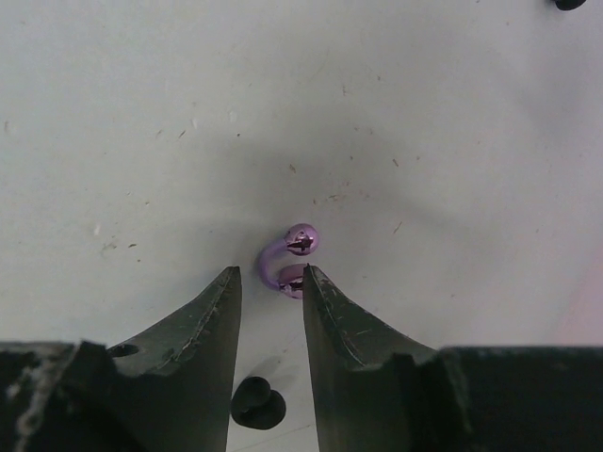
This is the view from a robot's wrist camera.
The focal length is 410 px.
Between the surface at [537, 92] and the surface at [99, 271], the greater distance from the camera belongs to the surface at [537, 92].
Between the surface at [265, 243] and the surface at [496, 143], the greater distance from the camera belongs to the surface at [496, 143].
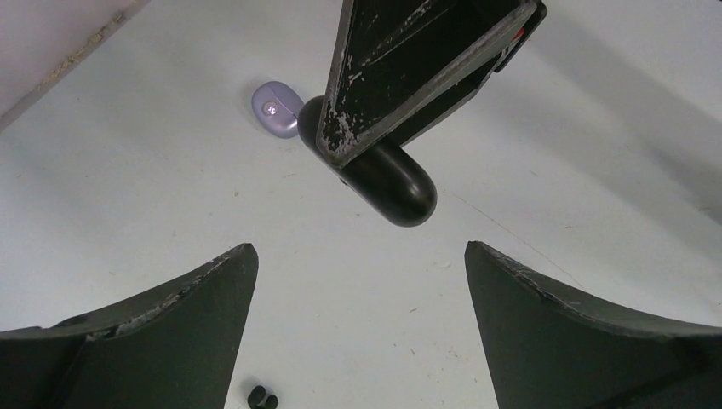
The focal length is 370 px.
Between the surface at [330, 285] and the surface at [406, 192], the greater distance from the camera belongs to the surface at [330, 285].
Between the surface at [393, 354] and the surface at [310, 39], the greater distance from the camera belongs to the surface at [310, 39].
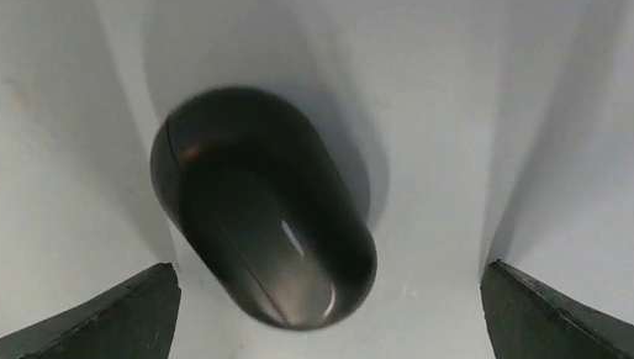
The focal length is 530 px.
Between the surface at [8, 82] and the surface at [449, 310], the greater distance from the camera belongs to the surface at [449, 310].
Between the surface at [185, 96] and the surface at [80, 286], the greater distance from the camera belongs to the surface at [80, 286].
